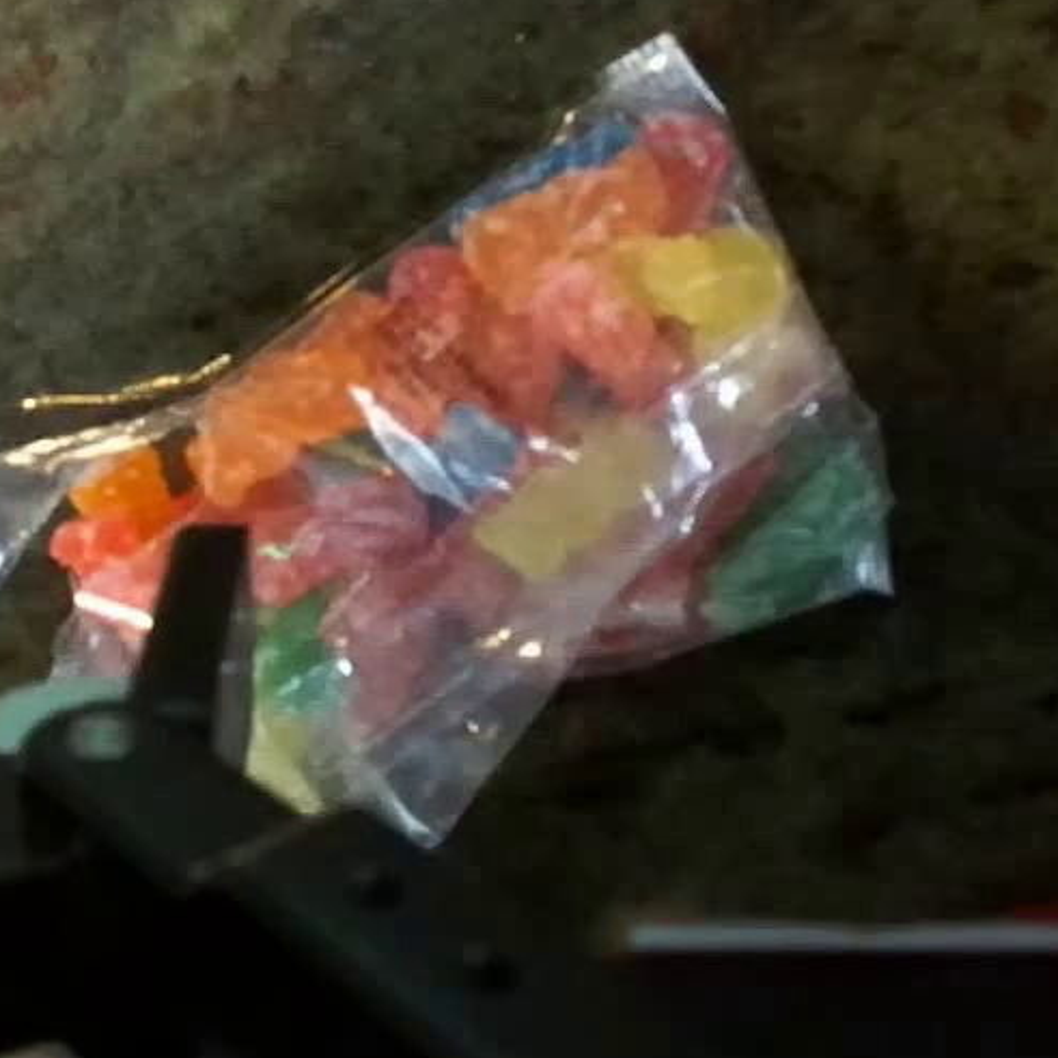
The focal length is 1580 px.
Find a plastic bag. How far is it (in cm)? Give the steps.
Position in the image: (537, 457)
Opposite edges: (273, 338), (505, 751)
Size in the image = √((505 − 273)² + (751 − 338)²) = 474 px
Physical size ≈ 6.5 cm
Depth = focal length × physical size ÷ size in the image = 1580 × 6.5 ÷ 474 = 21.7 cm
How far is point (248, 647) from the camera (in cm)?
14.6
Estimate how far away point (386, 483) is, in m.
0.214
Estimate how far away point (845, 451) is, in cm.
21.8
